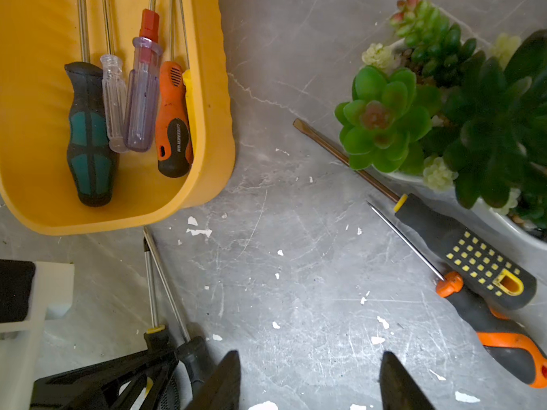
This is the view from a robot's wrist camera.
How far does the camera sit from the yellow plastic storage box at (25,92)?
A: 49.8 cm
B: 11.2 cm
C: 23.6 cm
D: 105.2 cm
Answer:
C
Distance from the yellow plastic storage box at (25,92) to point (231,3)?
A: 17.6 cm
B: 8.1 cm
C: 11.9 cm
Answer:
A
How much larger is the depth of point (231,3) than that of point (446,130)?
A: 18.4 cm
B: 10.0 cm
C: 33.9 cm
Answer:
B
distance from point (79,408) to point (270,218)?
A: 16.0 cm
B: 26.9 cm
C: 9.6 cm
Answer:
A
